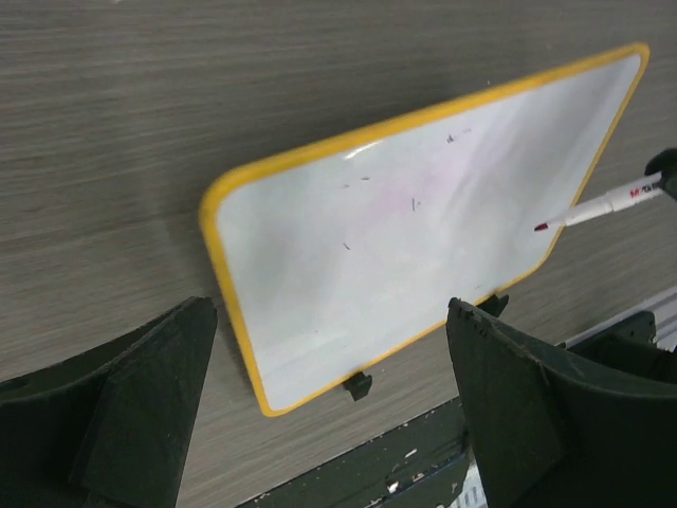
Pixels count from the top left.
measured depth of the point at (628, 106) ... 19.3 inches
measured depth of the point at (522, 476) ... 3.6 inches
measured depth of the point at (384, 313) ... 11.6 inches
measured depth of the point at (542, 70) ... 16.7 inches
